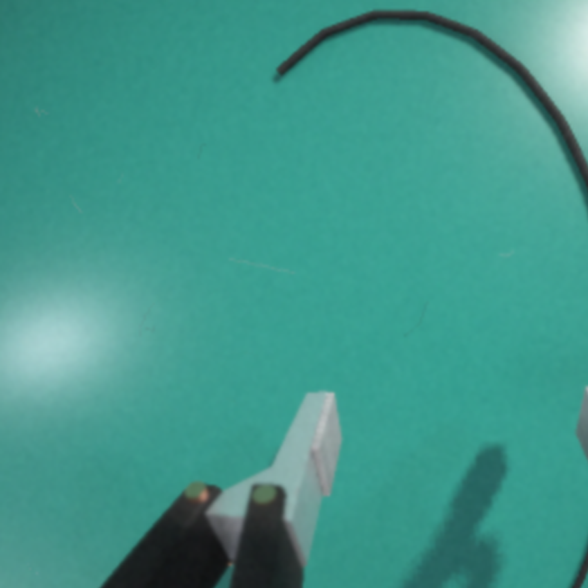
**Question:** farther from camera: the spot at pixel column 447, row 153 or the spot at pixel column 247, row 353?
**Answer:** spot at pixel column 247, row 353

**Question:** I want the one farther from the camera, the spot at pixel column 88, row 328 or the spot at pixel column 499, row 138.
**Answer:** spot at pixel column 88, row 328

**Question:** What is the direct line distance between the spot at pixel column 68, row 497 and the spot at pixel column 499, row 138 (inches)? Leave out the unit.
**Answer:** 10.6

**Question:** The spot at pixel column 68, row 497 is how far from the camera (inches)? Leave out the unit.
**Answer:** 8.1

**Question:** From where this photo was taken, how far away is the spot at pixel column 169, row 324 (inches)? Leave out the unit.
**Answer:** 6.7

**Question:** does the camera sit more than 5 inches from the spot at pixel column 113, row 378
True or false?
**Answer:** true

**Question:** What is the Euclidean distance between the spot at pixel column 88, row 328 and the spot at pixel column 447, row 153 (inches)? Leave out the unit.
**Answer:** 6.5

